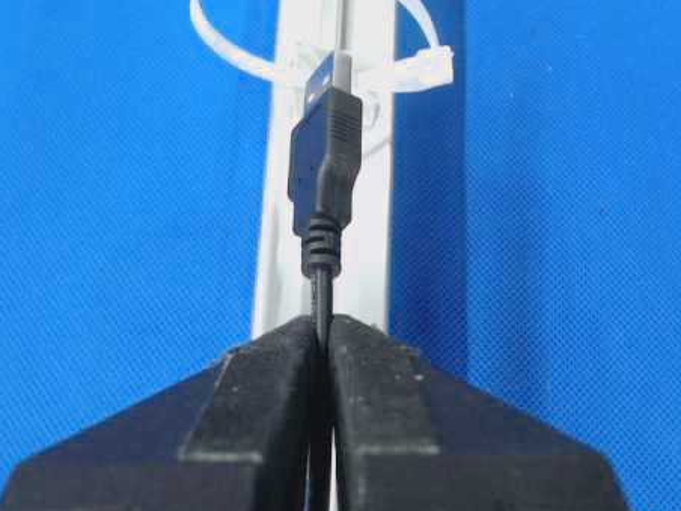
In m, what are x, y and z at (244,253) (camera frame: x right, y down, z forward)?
(-0.024, 0.000, 0.243)

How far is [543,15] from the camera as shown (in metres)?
0.28

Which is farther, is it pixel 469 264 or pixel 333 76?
pixel 469 264

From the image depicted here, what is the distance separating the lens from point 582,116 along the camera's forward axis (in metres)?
0.27

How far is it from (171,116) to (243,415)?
0.535 ft

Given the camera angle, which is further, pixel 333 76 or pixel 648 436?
pixel 648 436

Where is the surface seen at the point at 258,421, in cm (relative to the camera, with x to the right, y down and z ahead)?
(-0.9, 1.8, 10.6)

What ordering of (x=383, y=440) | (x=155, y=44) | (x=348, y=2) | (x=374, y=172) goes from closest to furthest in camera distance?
(x=383, y=440) < (x=374, y=172) < (x=348, y=2) < (x=155, y=44)

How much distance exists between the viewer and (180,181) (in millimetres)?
250

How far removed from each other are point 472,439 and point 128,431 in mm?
36

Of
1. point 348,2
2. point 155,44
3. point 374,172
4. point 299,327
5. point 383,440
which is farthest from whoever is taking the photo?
point 155,44

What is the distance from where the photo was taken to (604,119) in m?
0.27

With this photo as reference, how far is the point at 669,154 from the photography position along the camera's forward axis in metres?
0.27

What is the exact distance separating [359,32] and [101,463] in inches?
6.44

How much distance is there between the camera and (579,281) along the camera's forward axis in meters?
0.25

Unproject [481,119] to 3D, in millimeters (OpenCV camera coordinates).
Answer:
(38, -37, 267)

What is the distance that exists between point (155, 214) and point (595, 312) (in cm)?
11.3

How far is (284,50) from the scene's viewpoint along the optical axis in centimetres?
23.4

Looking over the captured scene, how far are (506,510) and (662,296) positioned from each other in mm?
178

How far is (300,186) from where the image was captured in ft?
0.52

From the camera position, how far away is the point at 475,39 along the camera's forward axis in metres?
0.28

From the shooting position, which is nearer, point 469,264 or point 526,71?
point 469,264

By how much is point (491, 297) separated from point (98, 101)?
11.4 centimetres
